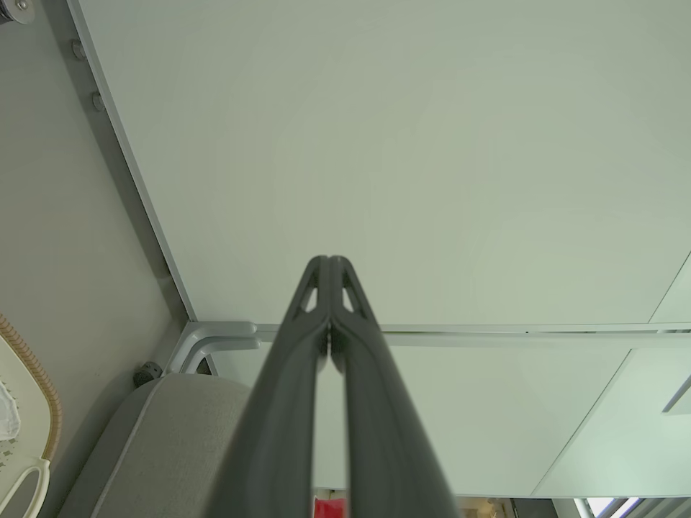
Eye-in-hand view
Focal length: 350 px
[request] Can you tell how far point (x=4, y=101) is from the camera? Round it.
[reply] ~17 inches
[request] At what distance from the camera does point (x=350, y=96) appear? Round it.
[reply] ~22 inches
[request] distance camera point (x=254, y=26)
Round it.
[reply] ~20 inches
